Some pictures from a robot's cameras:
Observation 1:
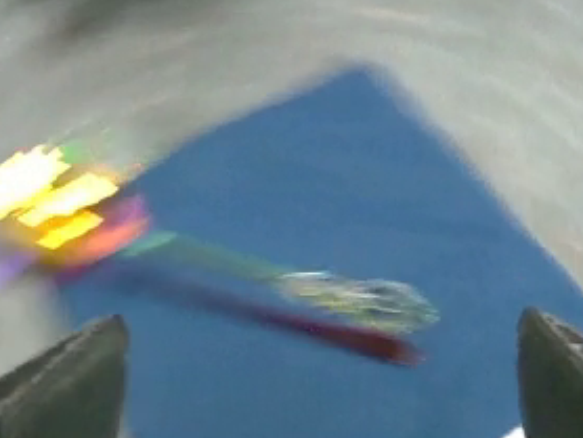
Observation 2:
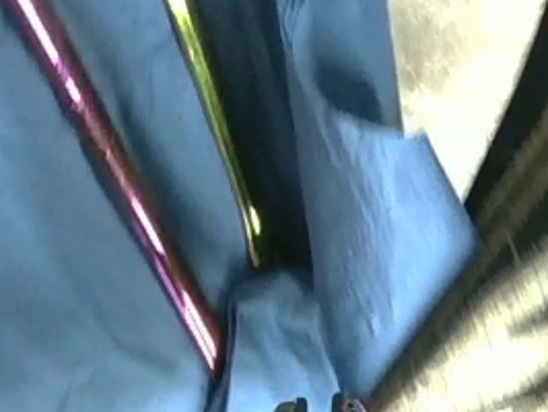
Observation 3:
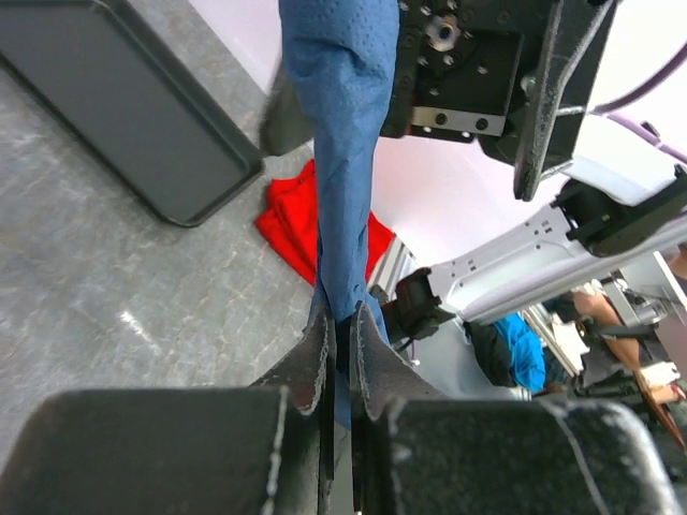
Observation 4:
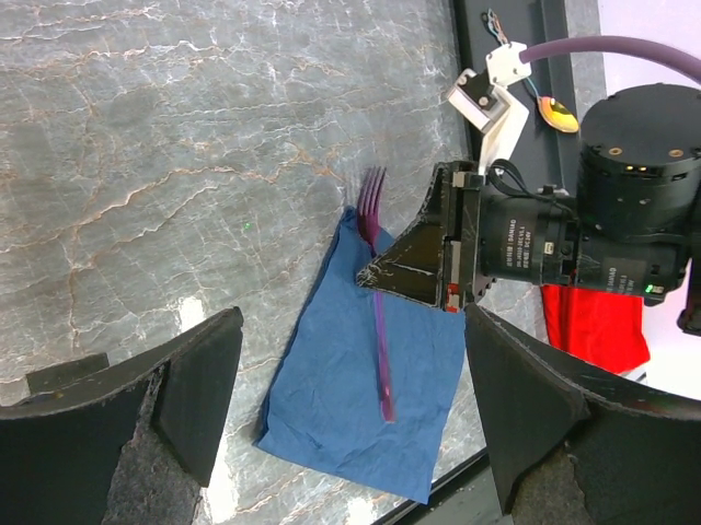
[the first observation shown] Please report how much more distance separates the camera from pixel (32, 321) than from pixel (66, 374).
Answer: That's about 0.26 metres.
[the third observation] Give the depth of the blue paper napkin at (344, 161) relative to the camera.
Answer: I'd estimate 0.11 metres.
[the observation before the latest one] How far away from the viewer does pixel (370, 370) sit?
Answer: It's roughly 0.09 metres from the lens.
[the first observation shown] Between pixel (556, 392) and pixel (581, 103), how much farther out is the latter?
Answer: Just about 0.28 metres.
